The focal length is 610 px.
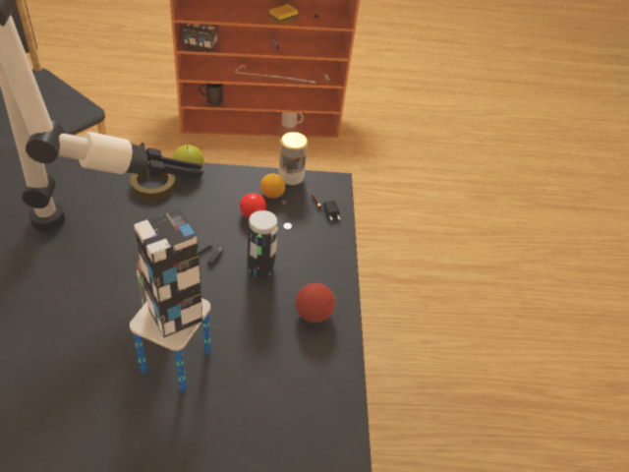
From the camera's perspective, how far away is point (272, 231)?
125.1 cm

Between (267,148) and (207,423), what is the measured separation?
191.9 centimetres

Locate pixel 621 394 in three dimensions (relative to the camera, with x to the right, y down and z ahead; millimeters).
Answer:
(1068, 552, 2124)

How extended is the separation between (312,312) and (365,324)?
3.400 feet

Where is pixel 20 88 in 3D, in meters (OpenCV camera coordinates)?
(-0.508, -0.253, 1.054)

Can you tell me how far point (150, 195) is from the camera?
1.461 m

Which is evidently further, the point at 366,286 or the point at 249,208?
the point at 366,286

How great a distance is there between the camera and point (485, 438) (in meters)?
1.964

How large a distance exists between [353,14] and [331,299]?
5.557ft

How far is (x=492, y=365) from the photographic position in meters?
2.158

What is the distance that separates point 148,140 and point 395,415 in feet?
5.515

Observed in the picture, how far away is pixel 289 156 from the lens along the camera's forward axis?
148.9 cm

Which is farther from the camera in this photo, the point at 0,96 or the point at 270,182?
the point at 0,96

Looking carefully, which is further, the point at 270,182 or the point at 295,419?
the point at 270,182

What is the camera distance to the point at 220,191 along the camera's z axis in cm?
151.9

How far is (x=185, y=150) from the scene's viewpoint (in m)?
1.501

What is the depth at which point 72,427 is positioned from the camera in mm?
1071

